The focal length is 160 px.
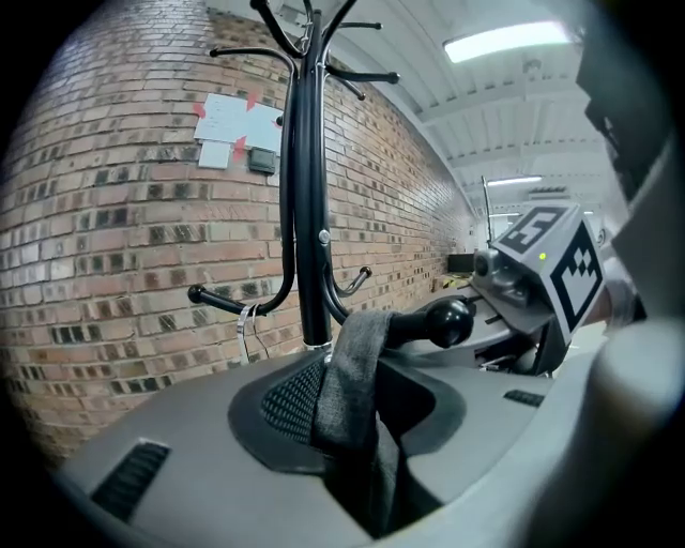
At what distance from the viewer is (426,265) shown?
4.538 ft

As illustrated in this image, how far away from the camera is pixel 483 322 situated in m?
0.094

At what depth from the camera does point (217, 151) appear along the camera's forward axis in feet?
1.126

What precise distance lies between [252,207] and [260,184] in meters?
0.084

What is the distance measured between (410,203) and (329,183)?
775 mm

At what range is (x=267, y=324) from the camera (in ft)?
1.631

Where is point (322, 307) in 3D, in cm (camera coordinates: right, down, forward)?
(-2.2, 3.4, 15.8)

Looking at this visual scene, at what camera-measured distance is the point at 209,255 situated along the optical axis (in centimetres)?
37.5

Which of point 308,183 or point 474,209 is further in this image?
point 474,209

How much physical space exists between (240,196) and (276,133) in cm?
29.0

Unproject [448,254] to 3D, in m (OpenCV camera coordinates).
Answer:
(1.399, -0.259, 1.938)

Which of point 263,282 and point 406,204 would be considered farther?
point 406,204

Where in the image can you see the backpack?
[354,385]

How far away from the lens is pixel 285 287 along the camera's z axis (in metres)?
0.158

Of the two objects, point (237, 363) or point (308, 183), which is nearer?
point (308, 183)

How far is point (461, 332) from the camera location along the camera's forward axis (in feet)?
0.201

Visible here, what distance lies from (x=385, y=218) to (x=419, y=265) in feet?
1.881

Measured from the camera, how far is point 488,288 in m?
0.119
